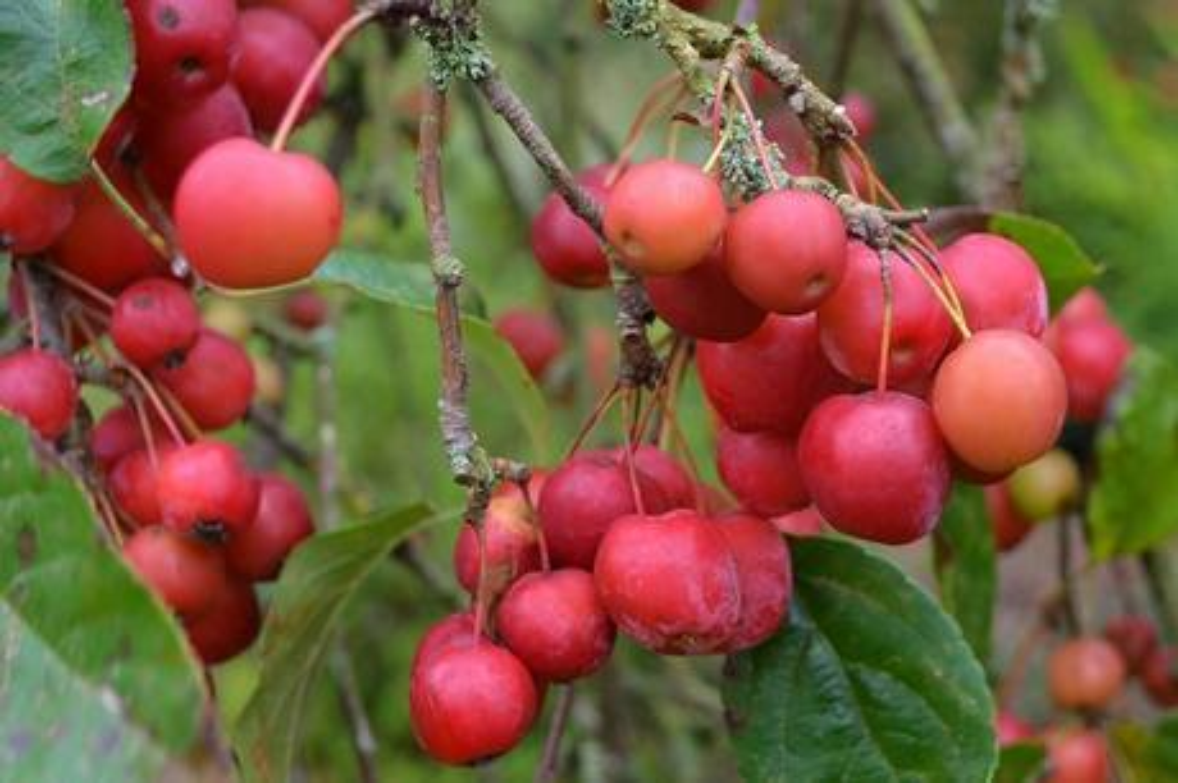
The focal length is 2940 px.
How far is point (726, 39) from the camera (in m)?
0.476
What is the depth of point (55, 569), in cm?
41.1
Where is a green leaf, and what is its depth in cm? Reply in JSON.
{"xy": [475, 328], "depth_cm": 56.2}
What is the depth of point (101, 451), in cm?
52.9
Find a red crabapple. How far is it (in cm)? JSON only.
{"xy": [257, 216], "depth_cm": 44.1}
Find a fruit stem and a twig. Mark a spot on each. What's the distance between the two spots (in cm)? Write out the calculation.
Fruit stem: at (318, 72), depth ≈ 48.0 cm
Twig: at (592, 216), depth ≈ 47.1 cm
Gap in the image plane ≈ 5.1 cm
Depth gap = 48.0 − 47.1 = 0.9 cm
Distance = √(gap in the image plane² + depth gap²) = √(5.1² + 0.9²) = 5.2 cm
